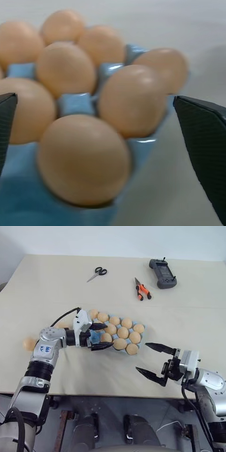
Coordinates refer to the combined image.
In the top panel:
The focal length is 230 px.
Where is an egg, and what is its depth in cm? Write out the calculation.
Pixel: (83, 157)
Endpoints: (45, 130), (120, 190)
Size in pixels = sqrt((120 - 45)^2 + (190 - 130)^2) = 96 px
Actual size: about 4.1 cm
Distance from the camera = focal length * actual size / size in pixels = 230 * 4.1 / 96 = 9.8 cm
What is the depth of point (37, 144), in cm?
10.5
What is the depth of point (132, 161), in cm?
10.9
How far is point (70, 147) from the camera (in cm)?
9.2
